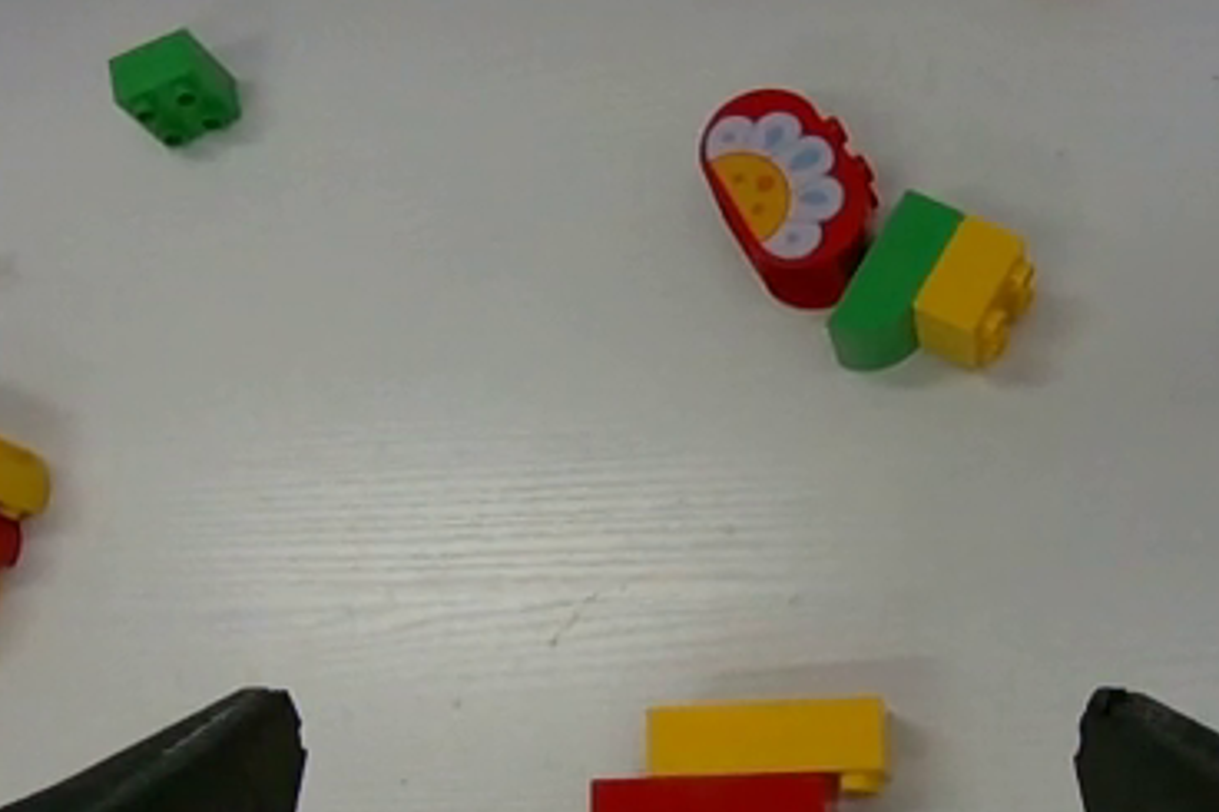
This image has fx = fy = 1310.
(1) Which way should the small green brick at column 173, row 84 slide to get farther from the centre of the photo, left or right?
Solution: left
(2) If the small green brick at column 173, row 84 were nudged away from the picture's centre line, which way would it travel, right or left?
Solution: left
(3) In top-left-origin pixel coordinates, would checking whether the y of the yellow brick at column 746, row 737 is below the y of the small green brick at column 173, row 84 numerically return true?
Solution: no
